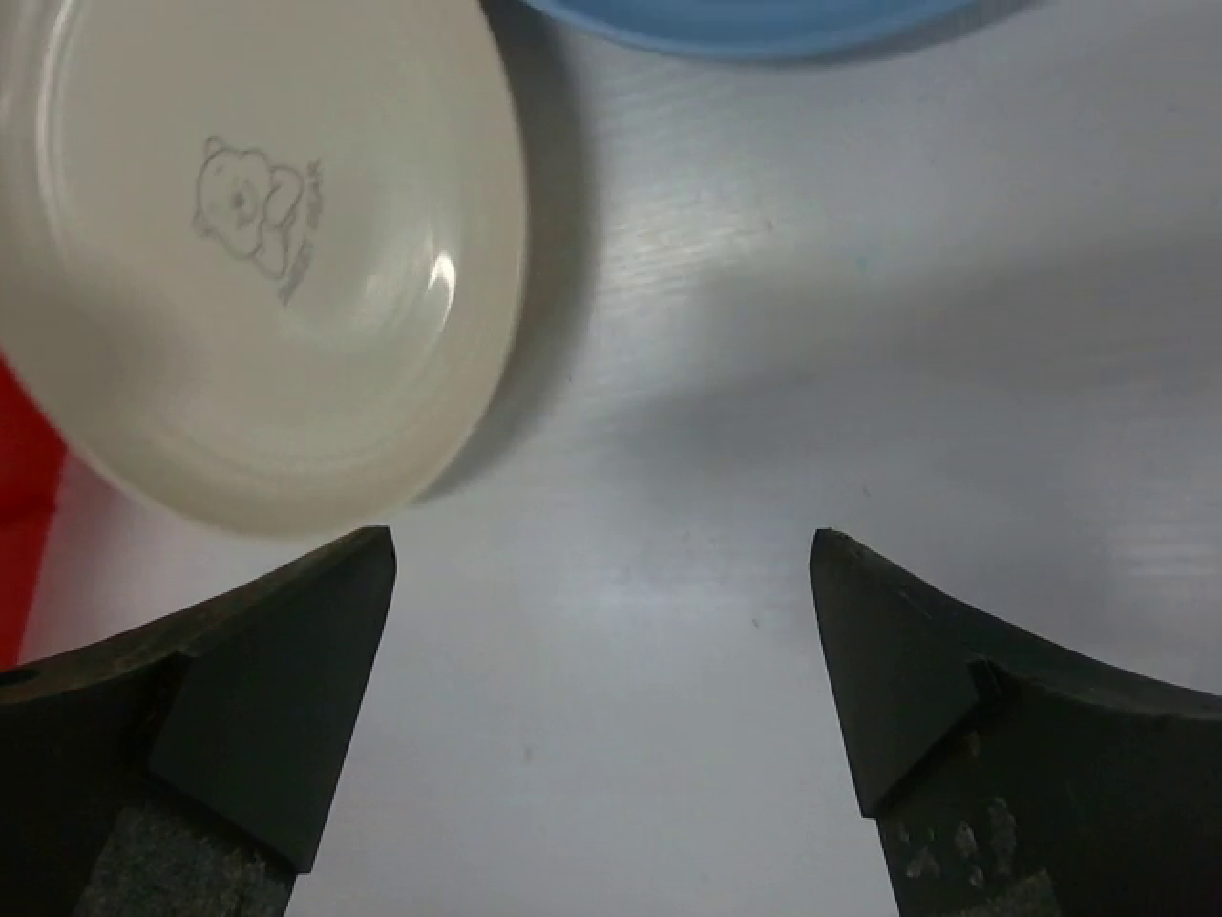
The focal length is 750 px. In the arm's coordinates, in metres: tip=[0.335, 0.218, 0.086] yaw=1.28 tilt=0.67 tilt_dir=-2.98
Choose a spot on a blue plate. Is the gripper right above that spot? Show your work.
Blue plate: pixel (749, 29)
Where the gripper would land: (688, 459)
Offset right in the picture ≈ 0.016 m
Offset up in the picture ≈ 0.103 m
Picture right, in the arm's axes = (cos(yaw), sin(yaw)) = (cos(1.28), sin(1.28)) = (0.287, 0.958)
Picture up, in the arm's axes = (-sin(yaw), cos(yaw)) = (-0.958, 0.287)
Move = offset right * picture right + offset up * picture up = 0.016 * (0.287, 0.958) + 0.103 * (-0.958, 0.287) = (-0.094, 0.045) m
New position = tip + move = (0.335, 0.218) + (-0.094, 0.045) = (0.241, 0.263) m
Length of the move = sqrt((-0.094)^2 + 0.045^2) = 0.104 m
Lined up (within 0.02 m)? 0.104 >= 0.02, so no
